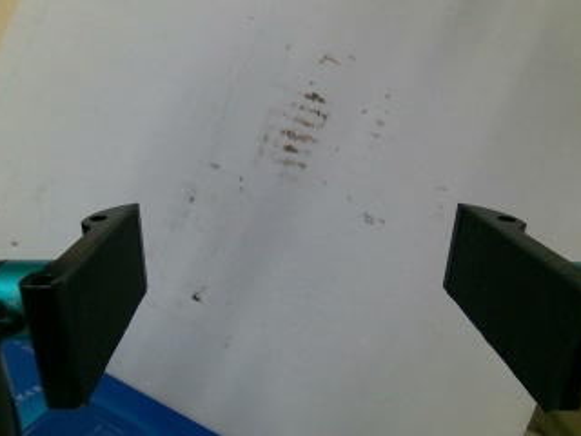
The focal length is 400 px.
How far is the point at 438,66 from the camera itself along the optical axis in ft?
1.039

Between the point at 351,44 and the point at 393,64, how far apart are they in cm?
3.7

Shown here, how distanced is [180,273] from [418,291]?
0.594 feet

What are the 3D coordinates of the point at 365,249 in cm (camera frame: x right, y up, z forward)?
(5.6, -2.4, 30.4)

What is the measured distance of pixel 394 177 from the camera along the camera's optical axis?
0.309 meters

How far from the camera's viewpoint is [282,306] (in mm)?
300

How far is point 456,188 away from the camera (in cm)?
30.9

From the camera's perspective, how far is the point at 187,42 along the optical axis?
317 mm

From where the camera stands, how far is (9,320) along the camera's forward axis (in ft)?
0.233

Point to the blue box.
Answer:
(102, 424)

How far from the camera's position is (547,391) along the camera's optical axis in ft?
0.254

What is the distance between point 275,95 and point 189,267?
5.98 inches

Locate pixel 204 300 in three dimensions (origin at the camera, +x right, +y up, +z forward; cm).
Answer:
(-6.7, -6.4, 29.9)

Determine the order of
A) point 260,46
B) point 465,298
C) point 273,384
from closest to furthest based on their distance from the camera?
point 465,298 → point 273,384 → point 260,46

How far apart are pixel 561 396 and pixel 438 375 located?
24.4cm

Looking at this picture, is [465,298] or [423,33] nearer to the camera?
[465,298]

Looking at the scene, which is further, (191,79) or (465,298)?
(191,79)

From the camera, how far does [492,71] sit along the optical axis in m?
0.317
